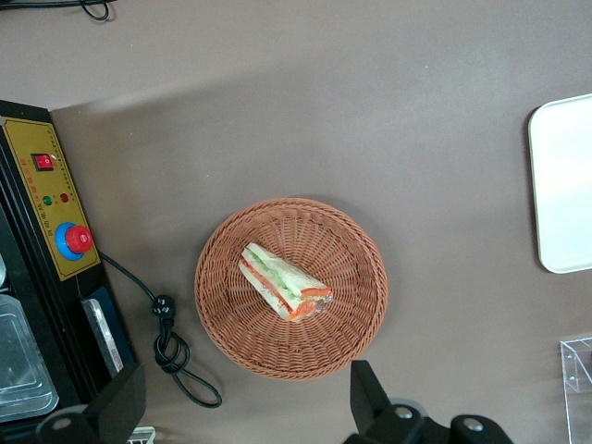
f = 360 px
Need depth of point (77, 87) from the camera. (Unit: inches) 21.7 in
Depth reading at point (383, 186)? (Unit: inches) 22.0 in
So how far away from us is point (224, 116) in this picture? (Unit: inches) 21.8 in
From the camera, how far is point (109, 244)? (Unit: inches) 23.3 in
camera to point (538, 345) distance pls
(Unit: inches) 22.8 in
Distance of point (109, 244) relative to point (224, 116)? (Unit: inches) 11.2 in
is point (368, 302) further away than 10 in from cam yes
